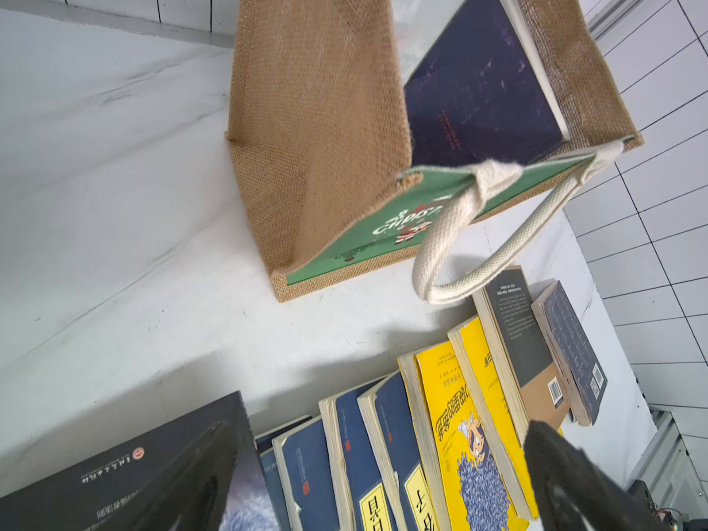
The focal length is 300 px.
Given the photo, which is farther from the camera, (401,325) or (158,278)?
(401,325)

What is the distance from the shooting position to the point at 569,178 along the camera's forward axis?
0.213 metres

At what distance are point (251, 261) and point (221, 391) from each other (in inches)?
4.49

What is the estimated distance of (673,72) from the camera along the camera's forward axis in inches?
19.49

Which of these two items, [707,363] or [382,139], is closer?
[382,139]

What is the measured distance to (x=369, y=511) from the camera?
0.245 metres

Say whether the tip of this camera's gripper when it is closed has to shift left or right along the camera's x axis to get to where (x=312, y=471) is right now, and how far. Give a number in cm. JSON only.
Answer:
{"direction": "left", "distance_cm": 3.8}

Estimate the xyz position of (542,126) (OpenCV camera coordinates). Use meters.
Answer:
(0.161, -0.111, 0.245)

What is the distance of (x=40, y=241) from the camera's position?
246mm

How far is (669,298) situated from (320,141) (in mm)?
740

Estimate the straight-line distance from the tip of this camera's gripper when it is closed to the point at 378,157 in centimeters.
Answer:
9.9

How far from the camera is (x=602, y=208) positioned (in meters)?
0.613

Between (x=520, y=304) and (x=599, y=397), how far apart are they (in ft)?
0.676

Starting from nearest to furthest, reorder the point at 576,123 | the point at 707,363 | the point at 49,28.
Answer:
the point at 576,123 < the point at 49,28 < the point at 707,363

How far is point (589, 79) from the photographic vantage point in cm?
23.5

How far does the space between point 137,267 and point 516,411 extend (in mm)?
418

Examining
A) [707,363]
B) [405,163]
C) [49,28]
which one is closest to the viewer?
[405,163]

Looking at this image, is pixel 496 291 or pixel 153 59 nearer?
pixel 153 59

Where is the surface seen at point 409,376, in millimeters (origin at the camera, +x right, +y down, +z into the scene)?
(58, 105, 299)

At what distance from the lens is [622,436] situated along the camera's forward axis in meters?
0.487

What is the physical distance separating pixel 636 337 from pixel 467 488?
22.77 inches

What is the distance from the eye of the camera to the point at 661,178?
527 mm

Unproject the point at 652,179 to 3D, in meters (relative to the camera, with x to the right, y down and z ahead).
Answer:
(0.577, -0.156, 0.538)

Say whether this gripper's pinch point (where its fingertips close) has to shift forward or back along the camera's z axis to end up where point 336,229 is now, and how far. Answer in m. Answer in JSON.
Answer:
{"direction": "forward", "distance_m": 0.067}

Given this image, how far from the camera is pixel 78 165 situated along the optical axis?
10.68 inches

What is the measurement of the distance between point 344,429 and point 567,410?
0.357m

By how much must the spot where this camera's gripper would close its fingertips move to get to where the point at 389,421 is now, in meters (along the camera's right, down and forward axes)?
(0.027, 0.084, 0.177)
